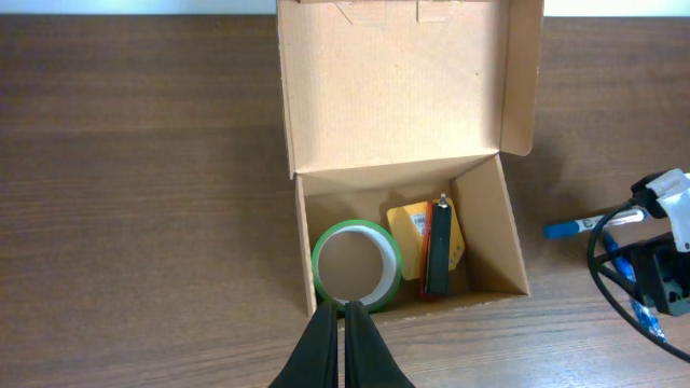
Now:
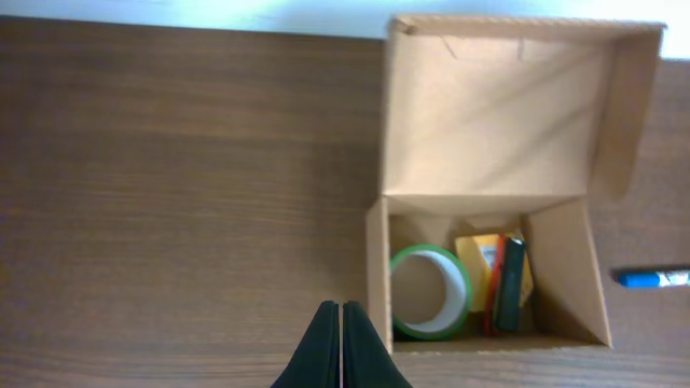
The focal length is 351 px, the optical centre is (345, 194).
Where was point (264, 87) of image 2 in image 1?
[174, 74]
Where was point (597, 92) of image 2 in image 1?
[497, 49]
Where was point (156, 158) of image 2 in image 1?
[59, 161]
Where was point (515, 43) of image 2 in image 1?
[412, 4]
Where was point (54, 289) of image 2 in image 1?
out of view
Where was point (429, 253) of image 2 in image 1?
[358, 228]
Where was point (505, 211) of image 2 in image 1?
[429, 177]
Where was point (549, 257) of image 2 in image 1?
[475, 217]
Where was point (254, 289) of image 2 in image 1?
[184, 286]
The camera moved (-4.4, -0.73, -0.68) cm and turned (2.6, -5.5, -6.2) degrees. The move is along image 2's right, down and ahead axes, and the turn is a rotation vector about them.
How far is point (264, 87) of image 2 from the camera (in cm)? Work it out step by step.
Match in image 1: (174, 74)
Lens distortion: small
Without the rotation = (174, 74) rotated by (-2.6, 5.5, 6.2) degrees = (228, 81)
Parallax in x = 228 - 264 = -36 px
Pixels from centre = 228 - 345 = -117 px
Depth = (focal length × move right - pixels from centre × move ahead) / parallax = (351 × (-4.4) - (-117) × (-0.68)) / (-36) = (-1544.4 - 79.56) / (-36) = -1623.96 / (-36) = 45.1 cm
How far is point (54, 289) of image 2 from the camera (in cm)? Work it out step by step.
Match in image 1: out of view, so can't triangulate
Depth by eye ≈ 36.9 cm
